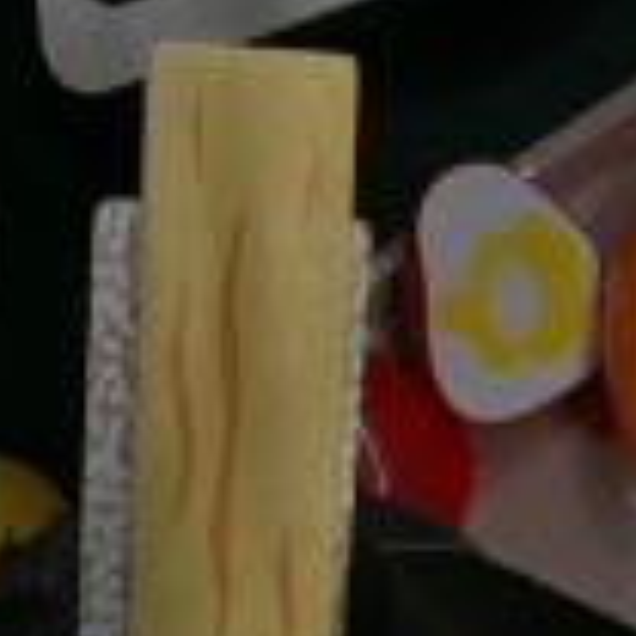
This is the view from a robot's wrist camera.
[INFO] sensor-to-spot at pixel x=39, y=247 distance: 304 mm.
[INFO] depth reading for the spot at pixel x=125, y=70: 281 mm.
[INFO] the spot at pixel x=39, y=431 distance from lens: 286 mm.
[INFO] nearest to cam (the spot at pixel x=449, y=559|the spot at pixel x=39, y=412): The spot at pixel x=449, y=559.
